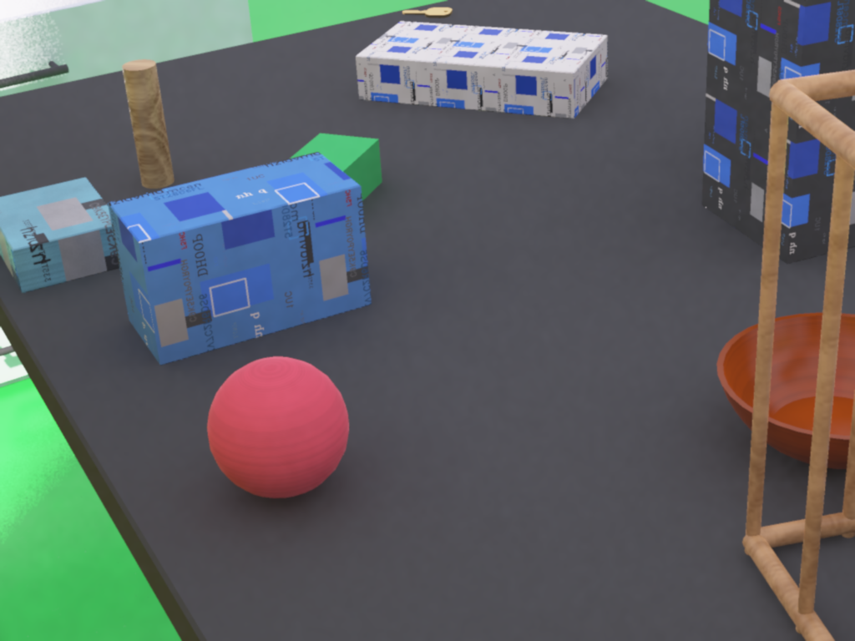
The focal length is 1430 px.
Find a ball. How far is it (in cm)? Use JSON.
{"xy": [278, 427], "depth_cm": 64.6}
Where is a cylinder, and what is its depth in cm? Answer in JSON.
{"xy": [148, 123], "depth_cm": 99.9}
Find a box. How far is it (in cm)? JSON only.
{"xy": [56, 234], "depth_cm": 89.1}
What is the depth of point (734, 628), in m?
0.588
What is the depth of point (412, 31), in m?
1.183
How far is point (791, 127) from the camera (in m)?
0.826
